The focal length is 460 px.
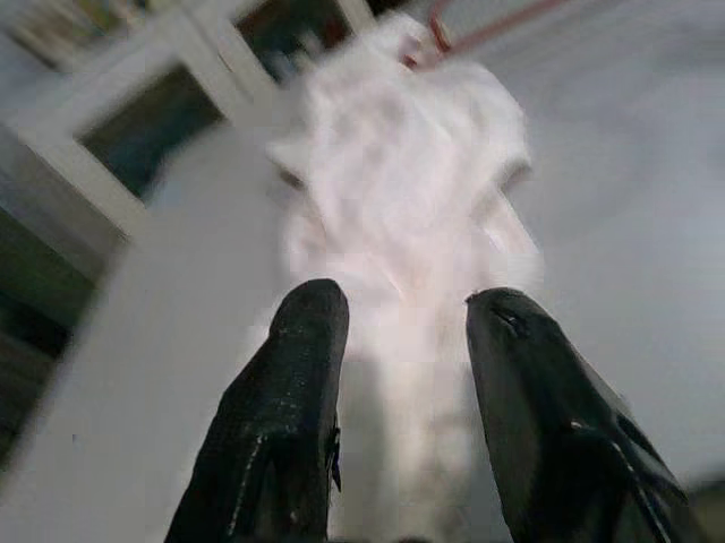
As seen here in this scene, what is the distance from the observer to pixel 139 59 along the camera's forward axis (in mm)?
874

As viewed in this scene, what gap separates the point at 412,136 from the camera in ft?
0.94

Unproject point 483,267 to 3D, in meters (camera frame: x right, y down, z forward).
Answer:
(0.052, -0.002, 0.201)

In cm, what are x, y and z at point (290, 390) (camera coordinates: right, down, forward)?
(-1.0, 1.7, 6.4)

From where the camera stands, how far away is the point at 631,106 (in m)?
0.25

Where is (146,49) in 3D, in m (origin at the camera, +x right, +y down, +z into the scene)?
(-0.418, -0.430, 0.875)

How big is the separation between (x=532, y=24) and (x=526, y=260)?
0.992 ft

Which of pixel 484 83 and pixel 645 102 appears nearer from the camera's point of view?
pixel 645 102

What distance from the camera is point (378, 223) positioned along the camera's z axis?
235 mm

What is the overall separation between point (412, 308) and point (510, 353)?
0.353 ft

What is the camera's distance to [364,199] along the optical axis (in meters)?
0.26

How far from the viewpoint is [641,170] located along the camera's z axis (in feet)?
0.68

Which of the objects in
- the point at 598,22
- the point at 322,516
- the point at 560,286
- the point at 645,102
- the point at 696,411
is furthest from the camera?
the point at 598,22

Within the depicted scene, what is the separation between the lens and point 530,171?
249 mm

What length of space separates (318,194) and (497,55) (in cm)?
21.7

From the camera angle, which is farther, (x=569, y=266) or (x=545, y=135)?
(x=545, y=135)

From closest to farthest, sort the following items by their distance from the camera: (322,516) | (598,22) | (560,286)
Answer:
(322,516) < (560,286) < (598,22)

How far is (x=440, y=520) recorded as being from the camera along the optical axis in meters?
0.13

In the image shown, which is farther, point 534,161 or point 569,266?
point 534,161

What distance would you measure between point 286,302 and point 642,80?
10.44 inches

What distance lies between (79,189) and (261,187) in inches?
24.37

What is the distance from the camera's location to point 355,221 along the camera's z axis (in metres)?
0.25

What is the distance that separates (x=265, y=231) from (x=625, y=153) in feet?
0.84
